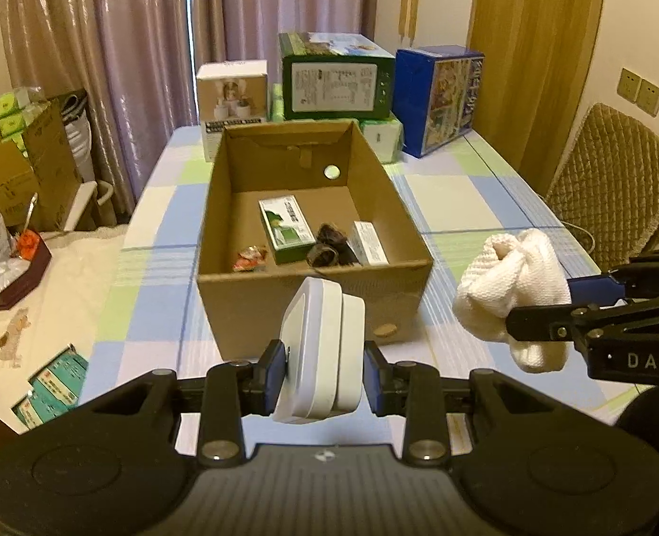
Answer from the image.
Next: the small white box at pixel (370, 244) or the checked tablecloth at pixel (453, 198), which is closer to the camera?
The small white box.
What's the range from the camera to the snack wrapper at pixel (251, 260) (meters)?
0.448m.
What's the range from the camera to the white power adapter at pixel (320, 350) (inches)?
5.2in.
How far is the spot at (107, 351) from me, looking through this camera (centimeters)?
36.0cm.
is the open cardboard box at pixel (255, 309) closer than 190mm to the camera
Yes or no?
No.
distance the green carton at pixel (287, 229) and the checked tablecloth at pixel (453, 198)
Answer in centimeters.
33.0cm.
